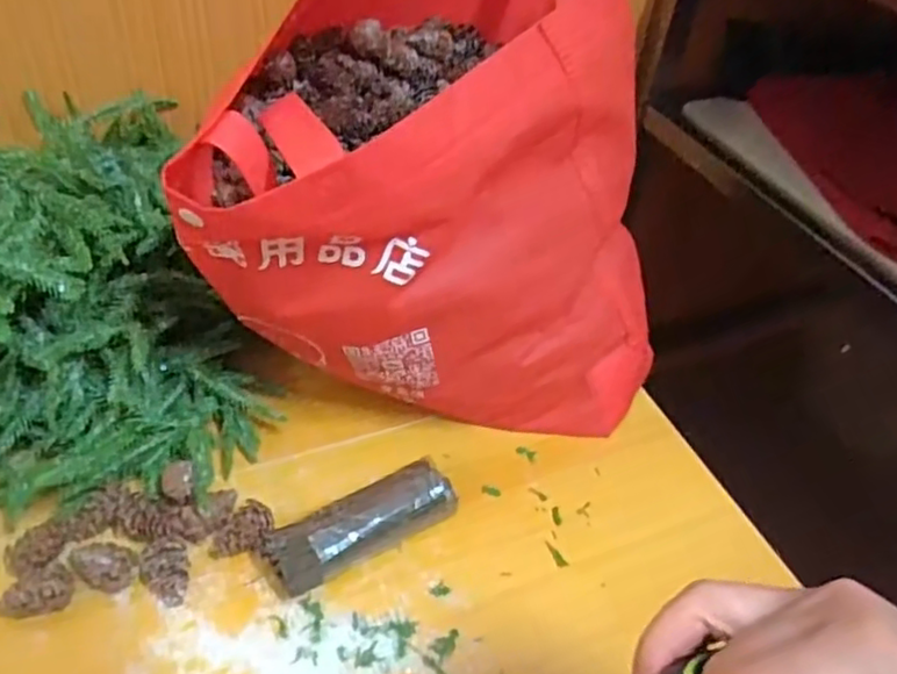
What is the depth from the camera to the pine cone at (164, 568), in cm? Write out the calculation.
Opposite edges: (168, 538), (168, 606)
Actual size across the line of sight ≈ 3.6 cm
Size in pixels = 606 - 538 = 68 px
Focal length ≈ 750 px
Distance from the camera = focal length · actual size / size in pixels = 750 · 3.6 / 68 = 39.7 cm
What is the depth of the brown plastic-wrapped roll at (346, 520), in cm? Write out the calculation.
Opposite edges: (268, 571), (450, 480)
Actual size across the line of sight ≈ 11.5 cm
Size in pixels = √((450 - 268)² + (571 - 480)²) = 203 px
Distance from the camera = focal length · actual size / size in pixels = 750 · 11.5 / 203 = 42.5 cm
